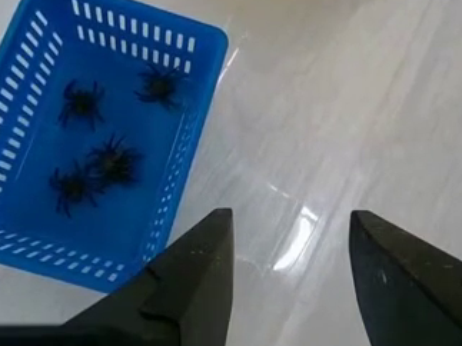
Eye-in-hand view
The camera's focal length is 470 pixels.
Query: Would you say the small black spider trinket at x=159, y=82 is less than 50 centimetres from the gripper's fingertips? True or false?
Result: True
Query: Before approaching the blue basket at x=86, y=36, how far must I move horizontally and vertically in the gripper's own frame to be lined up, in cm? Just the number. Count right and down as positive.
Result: -11.5, -2.3
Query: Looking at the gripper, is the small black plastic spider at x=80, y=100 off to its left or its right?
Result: left
